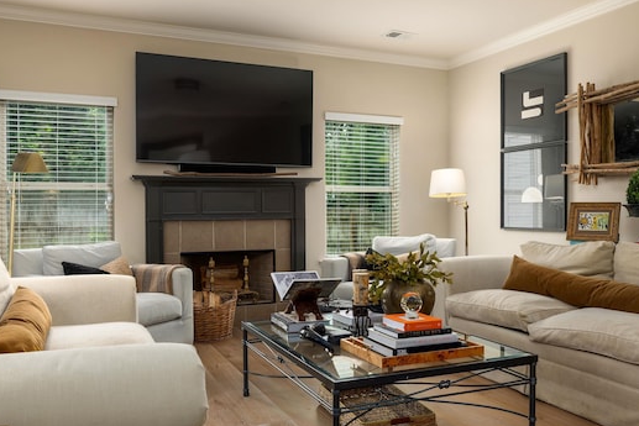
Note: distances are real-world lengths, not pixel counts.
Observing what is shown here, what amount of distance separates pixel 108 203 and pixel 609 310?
3866mm

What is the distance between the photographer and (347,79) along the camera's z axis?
578 centimetres

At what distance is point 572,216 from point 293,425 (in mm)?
2976

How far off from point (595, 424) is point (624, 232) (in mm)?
2105

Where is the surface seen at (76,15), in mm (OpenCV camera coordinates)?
(-1977, -1606, 4684)

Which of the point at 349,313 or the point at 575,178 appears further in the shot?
the point at 575,178

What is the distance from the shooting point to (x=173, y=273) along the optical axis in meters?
4.09

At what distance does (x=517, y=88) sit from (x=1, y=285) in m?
4.52

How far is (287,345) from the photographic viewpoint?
2.56 m

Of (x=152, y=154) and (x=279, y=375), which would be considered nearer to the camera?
(x=279, y=375)

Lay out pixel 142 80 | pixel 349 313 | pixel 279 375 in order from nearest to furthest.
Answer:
pixel 349 313, pixel 279 375, pixel 142 80

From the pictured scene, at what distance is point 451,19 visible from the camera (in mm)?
4872

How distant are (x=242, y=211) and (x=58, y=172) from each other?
1563 mm

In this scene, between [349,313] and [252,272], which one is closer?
[349,313]

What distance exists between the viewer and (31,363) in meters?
1.40

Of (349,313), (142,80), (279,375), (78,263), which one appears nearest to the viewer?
(349,313)

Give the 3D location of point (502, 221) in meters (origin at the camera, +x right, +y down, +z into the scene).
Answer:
(1.74, 0.08, 5.46)

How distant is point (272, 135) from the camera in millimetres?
5356

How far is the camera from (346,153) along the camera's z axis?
19.1 ft

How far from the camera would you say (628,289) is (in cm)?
299

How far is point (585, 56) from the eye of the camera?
15.3 ft

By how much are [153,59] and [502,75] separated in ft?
10.5

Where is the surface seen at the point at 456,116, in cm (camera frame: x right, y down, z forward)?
(147, -103, 615)
